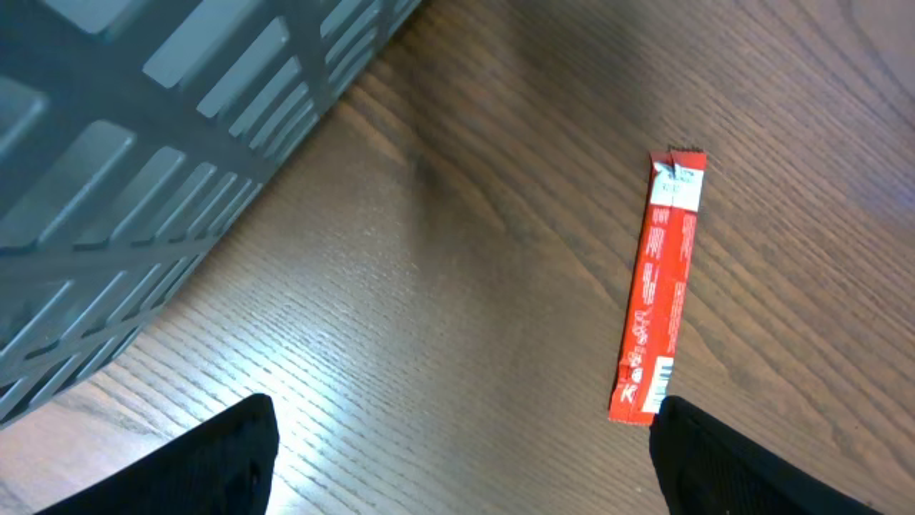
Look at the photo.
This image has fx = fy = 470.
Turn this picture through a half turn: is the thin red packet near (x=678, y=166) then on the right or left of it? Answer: left
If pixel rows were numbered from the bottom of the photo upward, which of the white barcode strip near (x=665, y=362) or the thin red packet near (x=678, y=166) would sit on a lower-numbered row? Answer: the white barcode strip
